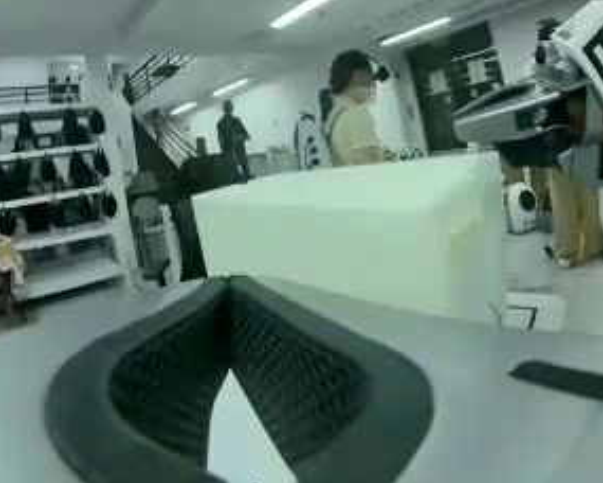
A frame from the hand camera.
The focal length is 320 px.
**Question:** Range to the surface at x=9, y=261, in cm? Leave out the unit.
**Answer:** 167

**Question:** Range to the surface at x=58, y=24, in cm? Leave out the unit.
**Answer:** 218

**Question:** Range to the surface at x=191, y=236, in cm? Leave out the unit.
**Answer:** 165

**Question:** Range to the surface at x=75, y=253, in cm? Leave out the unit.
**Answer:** 328

